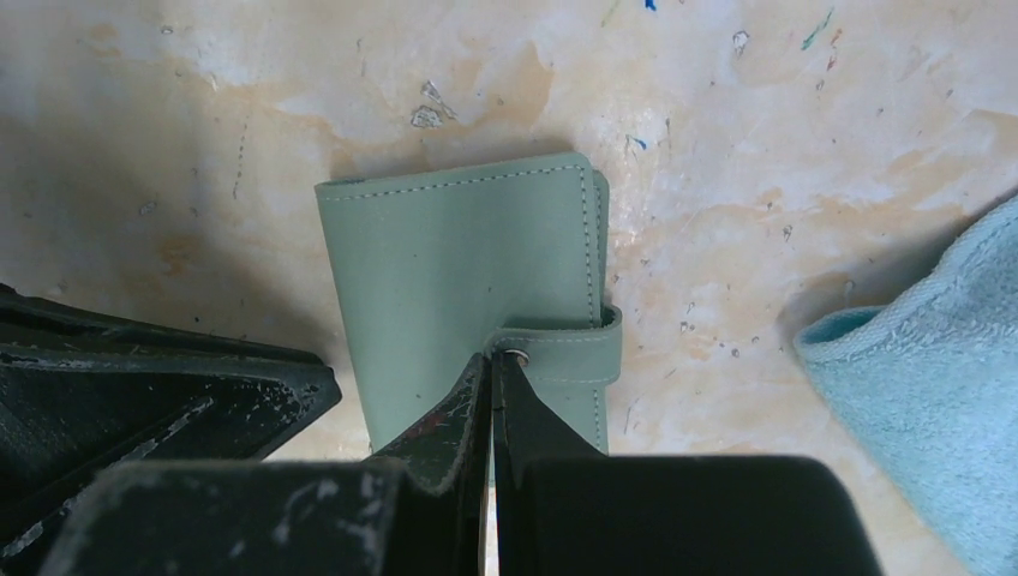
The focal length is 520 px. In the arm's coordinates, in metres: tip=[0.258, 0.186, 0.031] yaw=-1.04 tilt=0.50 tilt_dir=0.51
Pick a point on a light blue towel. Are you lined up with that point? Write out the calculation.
Light blue towel: pixel (910, 360)
Where the gripper would land: (496, 332)
Gap right in the image ≈ 0.116 m
Gap up in the image ≈ 0.005 m (as if seen from straight overhead; perspective puts the point's pixel below the landing spot)
Image right, in the arm's axes = (cos(yaw), sin(yaw)) = (cos(-1.04), sin(-1.04)) = (0.506, -0.862)
Image up, in the arm's axes = (-sin(yaw), cos(yaw)) = (0.862, 0.506)
Move = gap right * image right + gap up * image up = 0.116 * (0.506, -0.862) + 0.005 * (0.862, 0.506) = (0.063, -0.097) m
New position = tip + move = (0.258, 0.186) + (0.063, -0.097) = (0.321, 0.089) m
Length of the move = sqrt(0.063^2 + (-0.097)^2) = 0.116 m
Lined up (within 0.02 m)? 0.116 >= 0.02, so no
